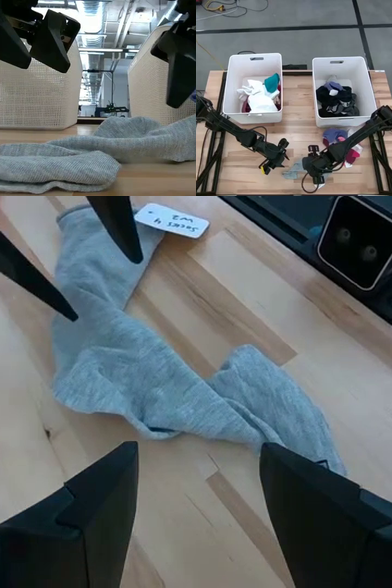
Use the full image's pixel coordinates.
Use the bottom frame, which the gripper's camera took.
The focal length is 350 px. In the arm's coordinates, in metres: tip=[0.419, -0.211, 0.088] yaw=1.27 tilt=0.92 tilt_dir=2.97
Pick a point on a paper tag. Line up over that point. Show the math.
Paper tag: pixel (171, 221)
Going straight down, the gripper lands at: (217, 513)
Error right in the image ~ -0.015 m
Error up in the image ~ 0.198 m
Image right, in the arm's axes = (cos(yaw), sin(yaw)) = (cos(1.27), sin(1.27)) = (0.296, 0.955)
Image up, in the arm's axes = (-sin(yaw), cos(yaw)) = (-0.955, 0.296)
Move = error right * image right + error up * image up = -0.015 * (0.296, 0.955) + 0.198 * (-0.955, 0.296) = (-0.194, 0.044) m
Goal = tip + move = (0.419, -0.211) + (-0.194, 0.044) = (0.225, -0.167) m
Length of the move = sqrt((-0.194)**2 + 0.044**2) = 0.199 m
Already lined up (within 0.02 m)? 0.199 >= 0.02, so no
